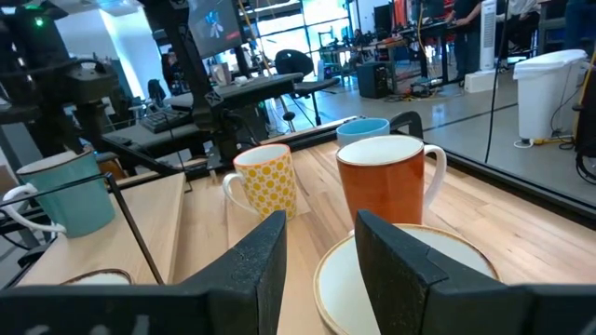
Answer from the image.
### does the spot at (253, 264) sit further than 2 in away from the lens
yep

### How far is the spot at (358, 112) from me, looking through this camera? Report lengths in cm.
377.9 cm

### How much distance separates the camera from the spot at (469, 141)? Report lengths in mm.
2604 mm

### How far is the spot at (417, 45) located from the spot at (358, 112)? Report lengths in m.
1.471 m

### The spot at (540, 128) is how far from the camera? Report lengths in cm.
241.6 cm

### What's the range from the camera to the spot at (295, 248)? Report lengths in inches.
15.6 in

